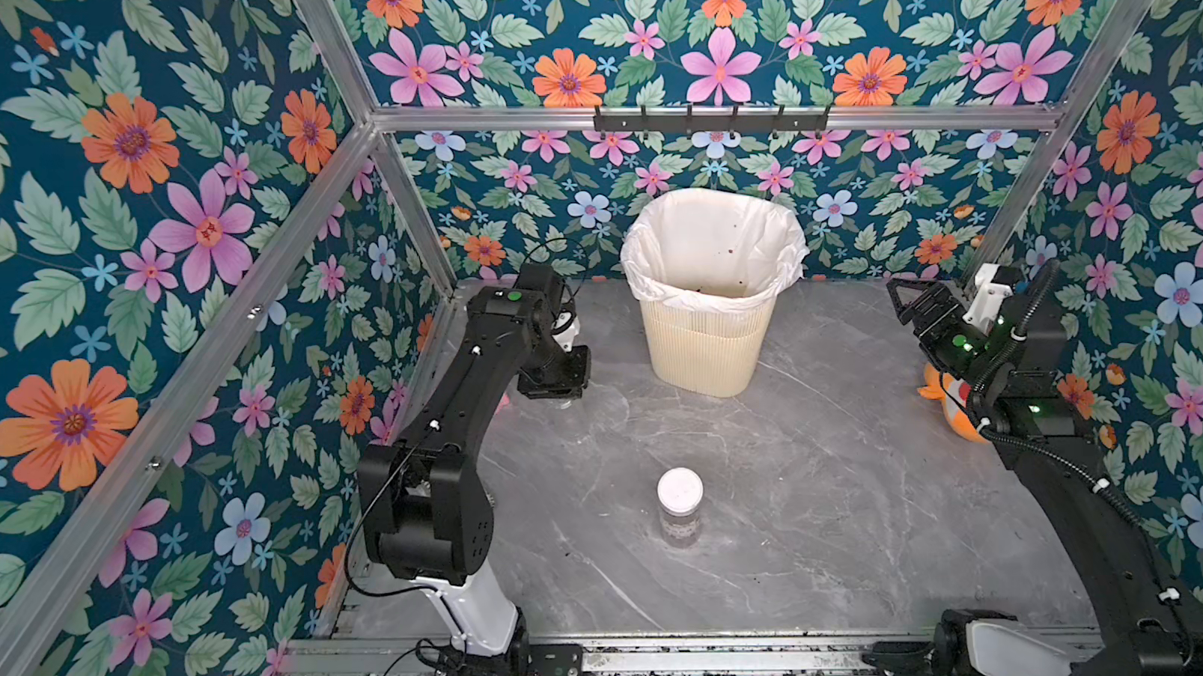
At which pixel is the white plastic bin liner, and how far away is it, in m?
(701, 248), 0.987 m
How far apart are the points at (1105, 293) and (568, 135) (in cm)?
94.2
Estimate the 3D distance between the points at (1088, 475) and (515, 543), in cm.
76.3
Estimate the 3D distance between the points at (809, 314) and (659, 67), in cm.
57.3
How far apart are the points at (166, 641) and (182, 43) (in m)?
0.665
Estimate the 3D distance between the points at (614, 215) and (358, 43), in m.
0.502
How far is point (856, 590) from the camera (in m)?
0.823
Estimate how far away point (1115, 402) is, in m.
0.875
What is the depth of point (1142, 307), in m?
0.821
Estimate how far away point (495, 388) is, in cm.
55.9
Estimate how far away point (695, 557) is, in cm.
86.0
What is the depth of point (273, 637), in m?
0.756
